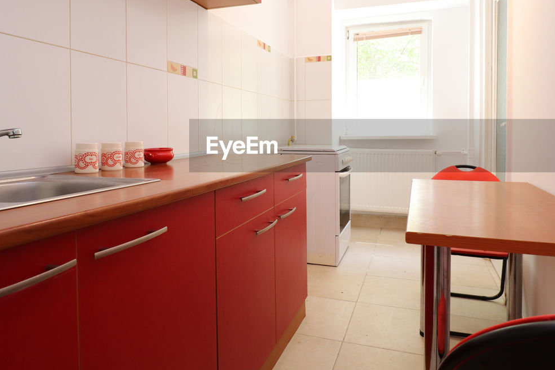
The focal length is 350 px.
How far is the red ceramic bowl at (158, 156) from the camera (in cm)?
154.1
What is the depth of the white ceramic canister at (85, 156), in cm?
120.1
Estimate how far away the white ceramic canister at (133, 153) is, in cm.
141.2
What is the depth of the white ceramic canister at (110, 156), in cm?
129.3
